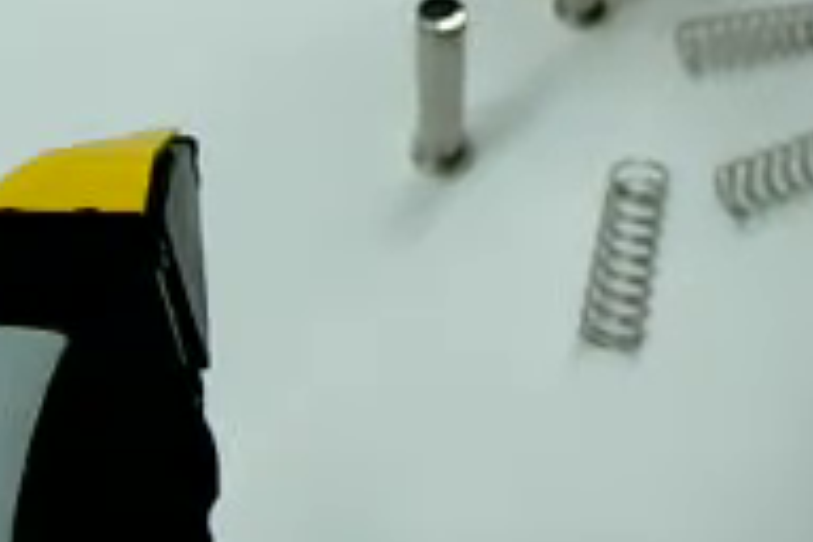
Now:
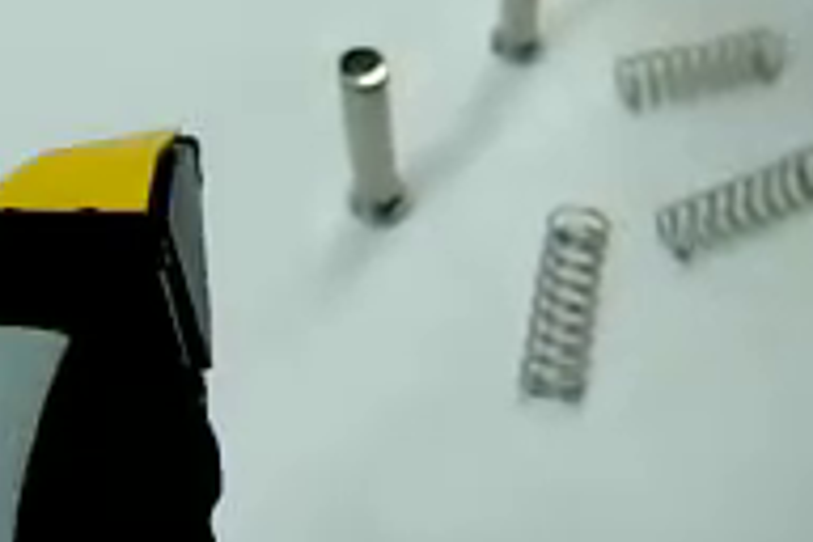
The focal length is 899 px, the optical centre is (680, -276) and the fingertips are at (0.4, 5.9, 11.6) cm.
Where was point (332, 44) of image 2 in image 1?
out of view
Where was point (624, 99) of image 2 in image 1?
[684, 62]
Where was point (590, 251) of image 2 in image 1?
[651, 205]
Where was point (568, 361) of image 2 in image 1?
[628, 311]
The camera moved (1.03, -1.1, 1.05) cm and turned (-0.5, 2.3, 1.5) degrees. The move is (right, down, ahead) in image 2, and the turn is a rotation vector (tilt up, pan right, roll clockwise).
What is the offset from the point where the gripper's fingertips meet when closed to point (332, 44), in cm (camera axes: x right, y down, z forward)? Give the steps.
In image 1: out of view, so can't triangulate
Depth by eye ≈ 25.9 cm
Right of the camera ≈ -11.1 cm
Down from the camera ≈ 10.2 cm
Offset = (right, down, depth) - fingertips = (-11.1, 10.2, 25.9) - (0.4, 5.9, 11.6) = (-11.5, 4.3, 14.3) cm
Would the fingertips close on that exact spot? no
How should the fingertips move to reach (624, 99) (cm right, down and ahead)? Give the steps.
In image 1: (684, 62)
Lens distortion: too large to triangulate
Depth by eye ≈ 26.3 cm
Right of the camera ≈ -1.8 cm
Down from the camera ≈ 11.7 cm
Offset = (right, down, depth) - fingertips = (-1.8, 11.7, 26.3) - (0.4, 5.9, 11.6) = (-2.2, 5.8, 14.7) cm
Would the fingertips close on that exact spot? no
